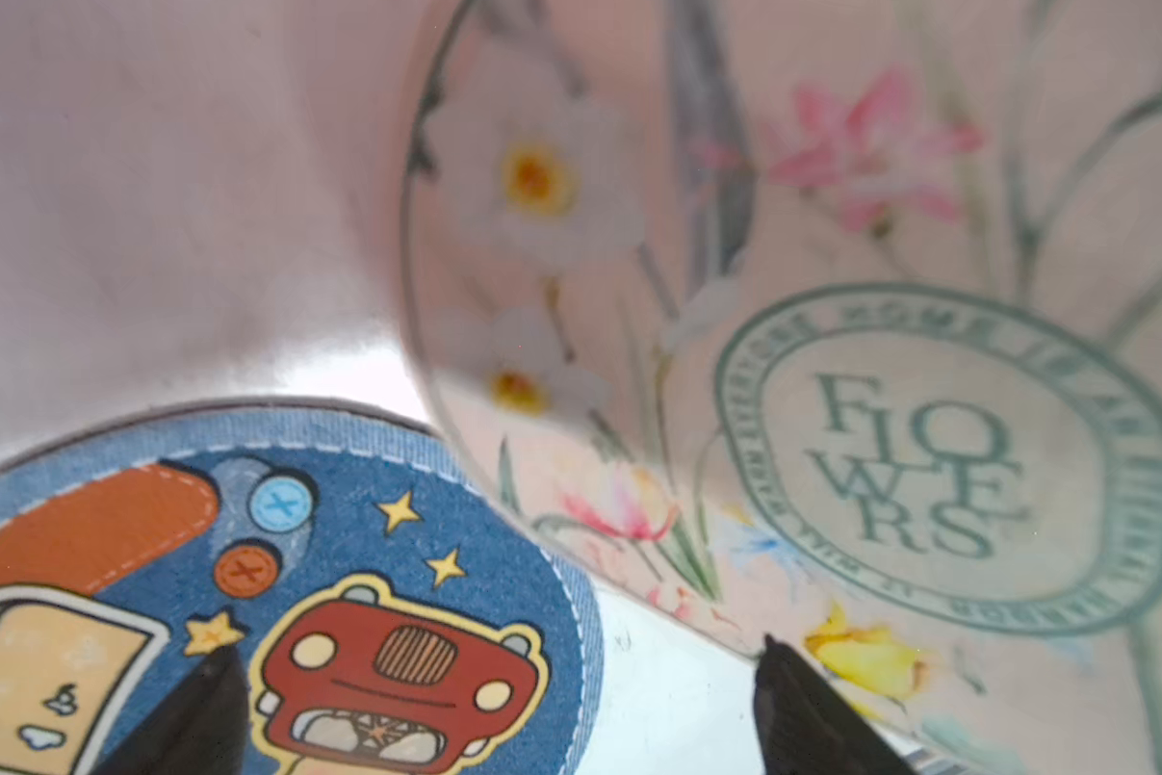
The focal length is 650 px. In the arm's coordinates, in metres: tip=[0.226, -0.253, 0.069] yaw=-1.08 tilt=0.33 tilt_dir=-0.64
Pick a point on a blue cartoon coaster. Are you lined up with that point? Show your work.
Blue cartoon coaster: at (295, 532)
Going straight down, the gripper lands at: (416, 479)
Gap right in the picture ≈ -0.027 m
Gap up in the picture ≈ -0.007 m
Picture right, in the arm's axes = (cos(yaw), sin(yaw)) = (cos(-1.08), sin(-1.08)) = (0.471, -0.882)
Picture up, in the arm's axes = (-sin(yaw), cos(yaw)) = (0.882, 0.471)
Move = gap right × picture right + gap up × picture up = -0.027 × (0.471, -0.882) + (-0.007) × (0.882, 0.471) = (-0.019, 0.021) m
New position = tip + move = (0.226, -0.253) + (-0.019, 0.021) = (0.207, -0.232) m
Length of the move = √((-0.019)² + 0.021²) = 0.028 m
Lined up (within 0.02 m)? 0.028 ≥ 0.02, so no
